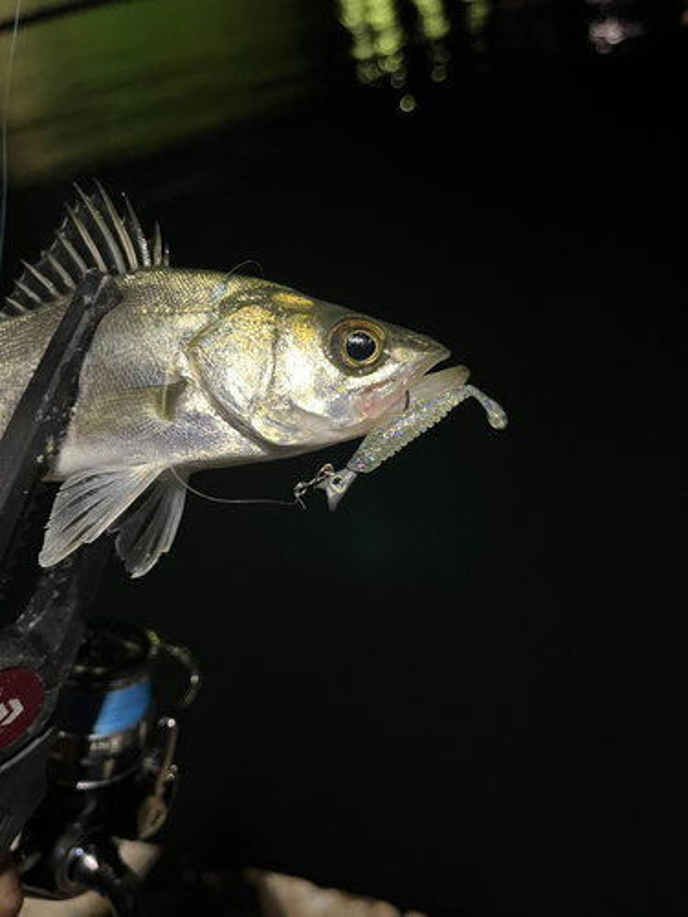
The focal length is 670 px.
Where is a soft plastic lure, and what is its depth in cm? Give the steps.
Pixel: (408, 428)
Opposite edges: (320, 488), (474, 386)
Apparent size = √((474 - 320)² + (488 - 386)²) = 185 px
Physical size ≈ 6.2 cm
Depth = focal length · physical size / apparent size = 670 · 6.2 / 185 = 22.5 cm
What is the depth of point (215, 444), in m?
0.24
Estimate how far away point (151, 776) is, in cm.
33.0
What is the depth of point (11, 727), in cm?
23.2
